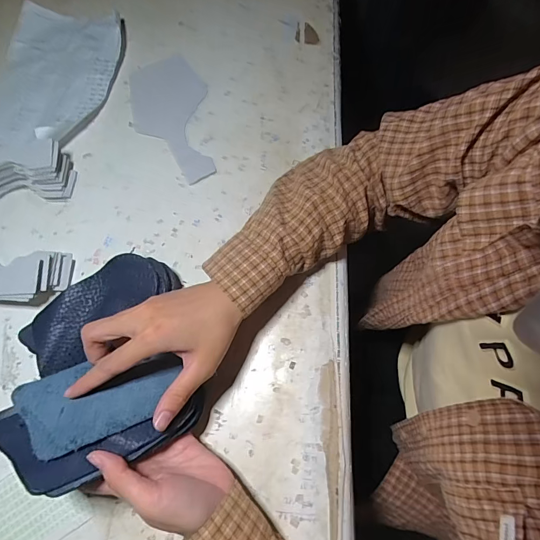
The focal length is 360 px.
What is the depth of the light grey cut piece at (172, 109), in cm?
46.9
